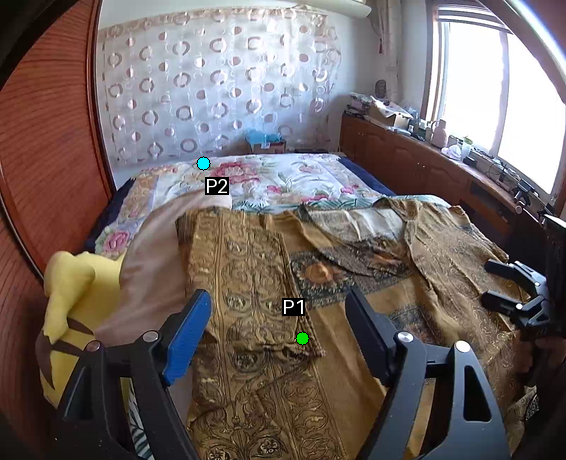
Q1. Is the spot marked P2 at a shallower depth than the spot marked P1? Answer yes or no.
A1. No.

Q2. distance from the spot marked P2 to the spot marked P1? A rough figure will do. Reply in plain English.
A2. In the real scene, the spot marked P2 and the spot marked P1 are separated by 1259 mm, point to point.

